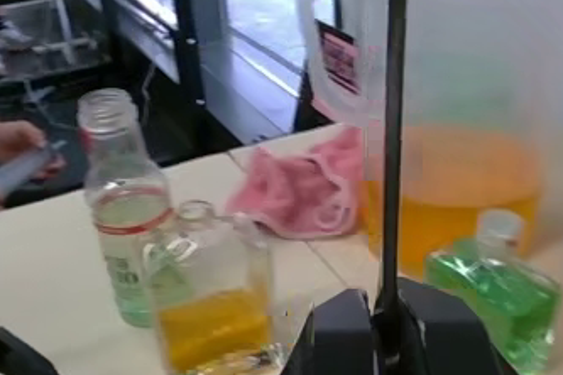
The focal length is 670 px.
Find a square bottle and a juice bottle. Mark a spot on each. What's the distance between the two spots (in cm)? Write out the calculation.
Square bottle: at (208, 298), depth ≈ 47.0 cm
Juice bottle: at (124, 203), depth ≈ 50.2 cm
Difference in the image plane ≈ 9.8 cm
Depth difference = 50.2 - 47.0 = 3.2 cm
Distance = √(difference in the image plane² + depth difference²) = √(9.8² + 3.2²) = 10.3 cm
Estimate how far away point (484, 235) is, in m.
0.47
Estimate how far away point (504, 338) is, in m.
0.47
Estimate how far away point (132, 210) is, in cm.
50.4
